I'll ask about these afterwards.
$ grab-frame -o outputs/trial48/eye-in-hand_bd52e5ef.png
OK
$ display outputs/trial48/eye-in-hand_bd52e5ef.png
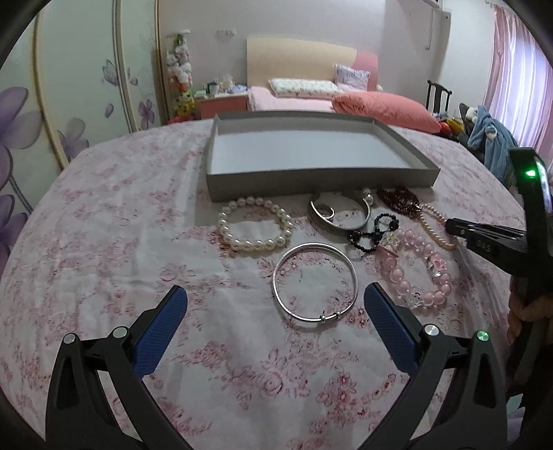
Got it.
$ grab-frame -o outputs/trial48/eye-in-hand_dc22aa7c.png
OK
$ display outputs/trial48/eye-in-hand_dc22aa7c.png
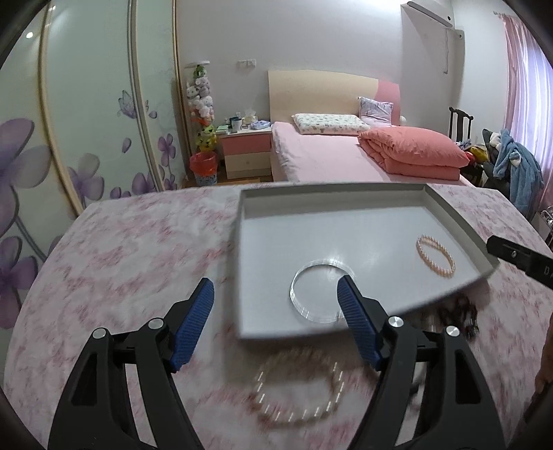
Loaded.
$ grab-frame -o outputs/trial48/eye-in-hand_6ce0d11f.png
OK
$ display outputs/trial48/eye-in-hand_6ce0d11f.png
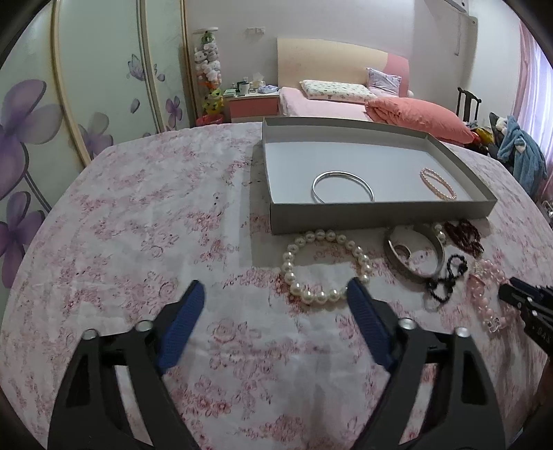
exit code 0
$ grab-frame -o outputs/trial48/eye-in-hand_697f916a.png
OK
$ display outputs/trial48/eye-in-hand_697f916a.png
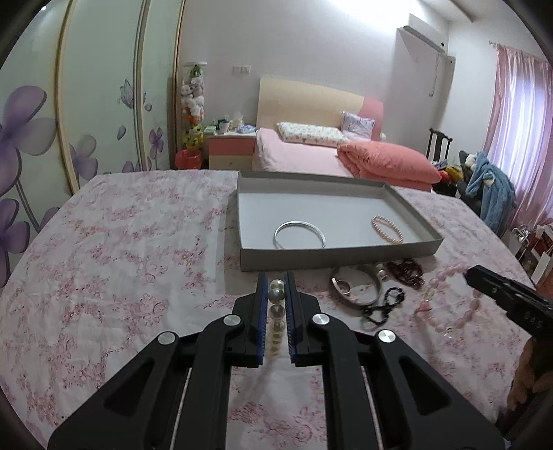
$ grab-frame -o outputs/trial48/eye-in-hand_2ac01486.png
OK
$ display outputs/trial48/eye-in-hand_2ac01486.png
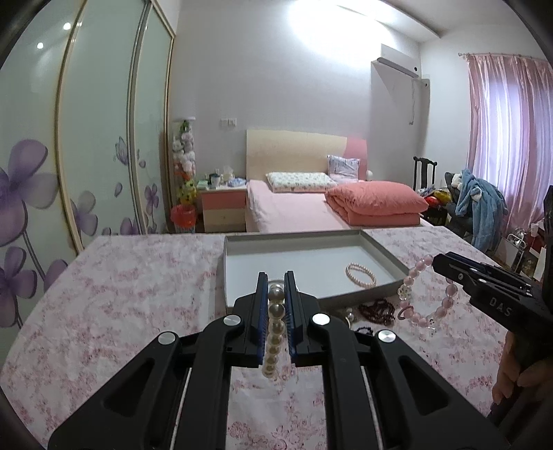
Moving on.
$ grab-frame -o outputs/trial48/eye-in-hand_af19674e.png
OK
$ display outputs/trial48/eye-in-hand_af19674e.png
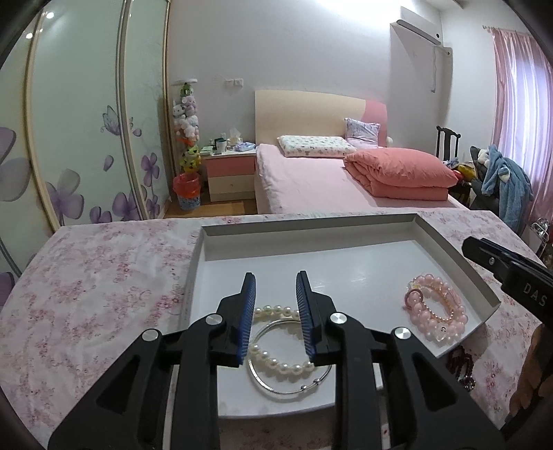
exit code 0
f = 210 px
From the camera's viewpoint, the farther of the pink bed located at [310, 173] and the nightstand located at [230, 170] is the nightstand.
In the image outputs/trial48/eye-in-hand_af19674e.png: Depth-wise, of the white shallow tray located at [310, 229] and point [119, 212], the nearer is the white shallow tray located at [310, 229].
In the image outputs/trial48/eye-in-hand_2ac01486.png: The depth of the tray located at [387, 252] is 40.4 cm.
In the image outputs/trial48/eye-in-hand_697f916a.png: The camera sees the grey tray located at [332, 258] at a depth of 24.1 cm.
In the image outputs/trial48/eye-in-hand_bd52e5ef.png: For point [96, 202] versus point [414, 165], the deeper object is point [414, 165].
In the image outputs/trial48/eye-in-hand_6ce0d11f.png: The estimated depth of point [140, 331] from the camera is 6.1 cm.
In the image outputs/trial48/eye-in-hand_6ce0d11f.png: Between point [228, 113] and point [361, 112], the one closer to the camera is point [361, 112].
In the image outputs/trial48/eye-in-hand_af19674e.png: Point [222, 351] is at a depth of 6.4 cm.
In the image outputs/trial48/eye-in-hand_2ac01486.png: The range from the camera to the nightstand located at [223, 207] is 206.1 cm.
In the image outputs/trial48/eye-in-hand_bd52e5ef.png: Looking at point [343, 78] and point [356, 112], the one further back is point [343, 78].
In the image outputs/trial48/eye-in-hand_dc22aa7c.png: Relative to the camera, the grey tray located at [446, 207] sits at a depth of 26.8 cm.
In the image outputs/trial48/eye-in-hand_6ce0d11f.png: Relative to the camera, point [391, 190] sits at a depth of 22.9 cm.
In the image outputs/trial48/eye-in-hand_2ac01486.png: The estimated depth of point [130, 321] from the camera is 23.6 cm.
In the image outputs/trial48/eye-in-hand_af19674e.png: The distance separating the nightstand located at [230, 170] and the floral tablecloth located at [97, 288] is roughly 174.0 cm.
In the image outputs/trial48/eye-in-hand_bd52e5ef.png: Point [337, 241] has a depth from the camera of 18.9 cm.
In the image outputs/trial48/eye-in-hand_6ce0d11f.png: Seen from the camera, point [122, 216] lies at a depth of 20.2 cm.
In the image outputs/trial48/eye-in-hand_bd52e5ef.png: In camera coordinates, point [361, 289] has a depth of 15.6 cm.
